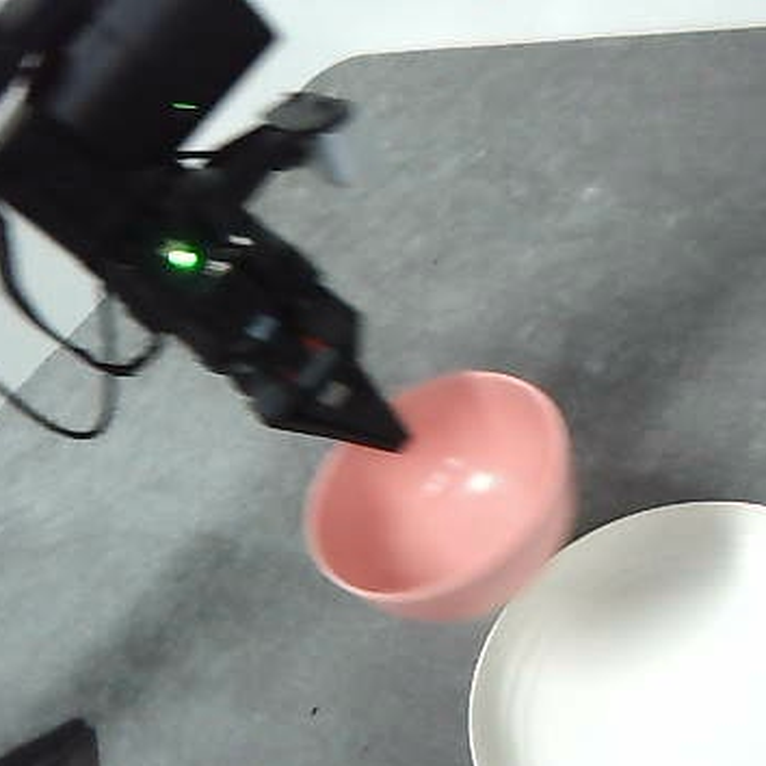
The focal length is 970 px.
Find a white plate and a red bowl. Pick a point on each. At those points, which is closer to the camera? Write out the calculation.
White plate: pixel (708, 715), depth ≈ 43.7 cm
Red bowl: pixel (442, 524), depth ≈ 49.7 cm
Compare the depths: 43.7 < 49.7
Closer: white plate
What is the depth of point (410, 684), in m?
0.513
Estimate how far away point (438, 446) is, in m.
0.495
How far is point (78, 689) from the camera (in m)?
0.608
